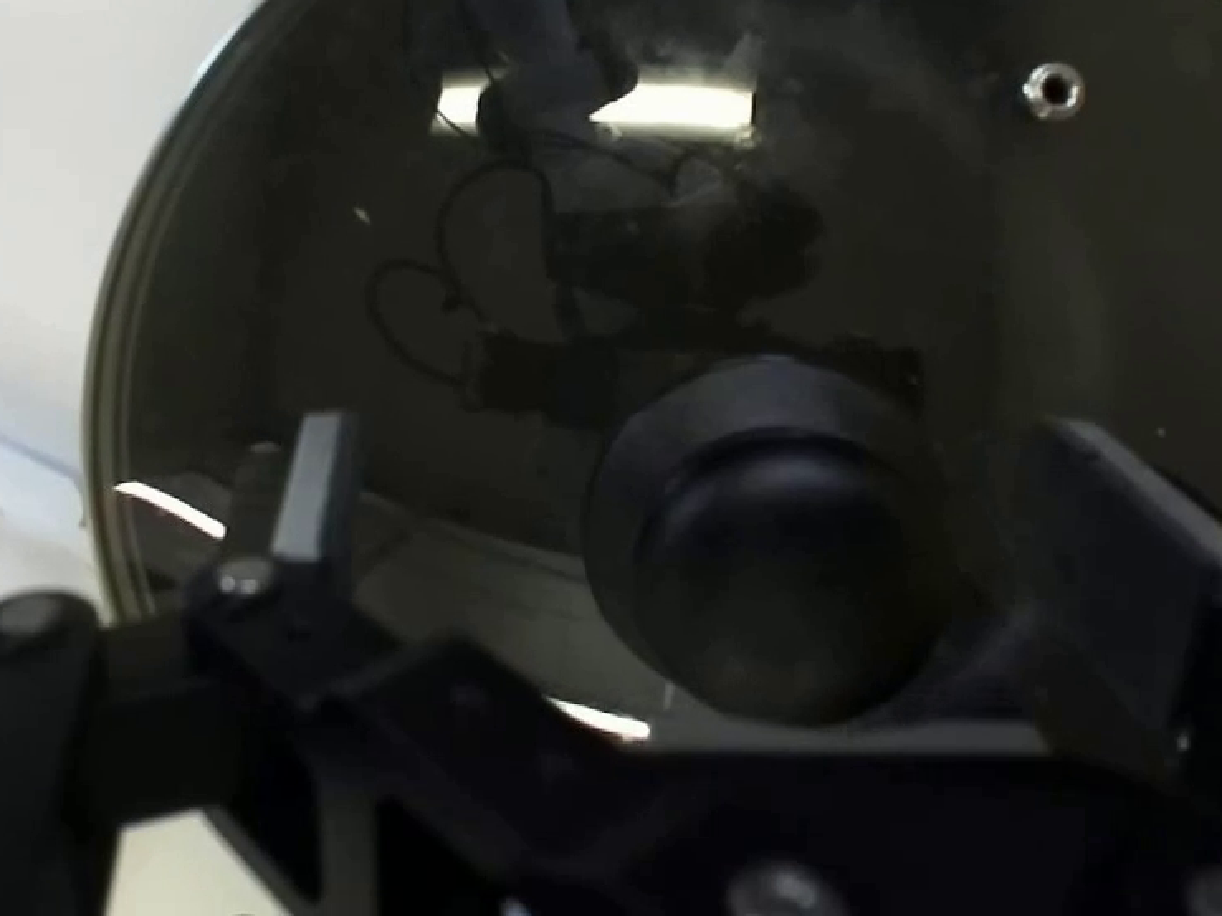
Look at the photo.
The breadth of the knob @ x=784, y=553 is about 0.054 m.
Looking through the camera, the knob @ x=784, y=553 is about 0.175 m away.
